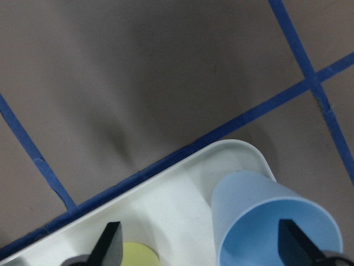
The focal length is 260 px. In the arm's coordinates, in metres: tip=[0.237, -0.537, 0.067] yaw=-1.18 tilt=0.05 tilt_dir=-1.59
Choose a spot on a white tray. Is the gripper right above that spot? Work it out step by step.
White tray: at (182, 189)
Going straight down, the gripper lands at: (188, 187)
Offset right in the image ≈ -0.005 m
Offset up in the image ≈ -0.002 m
Image right, in the arm's axes = (cos(yaw), sin(yaw)) = (cos(-1.18), sin(-1.18)) = (0.381, -0.925)
Image up, in the arm's axes = (-sin(yaw), cos(yaw)) = (0.925, 0.381)
Move = offset right × image right + offset up × image up = -0.005 × (0.381, -0.925) + (-0.002) × (0.925, 0.381) = (-0.004, 0.004) m
New position = tip + move = (0.237, -0.537) + (-0.004, 0.004) = (0.233, -0.533) m
Distance to move = √((-0.004)² + 0.004²) = 0.006 m
Lined up (within 0.02 m)? 0.006 < 0.02, so yes
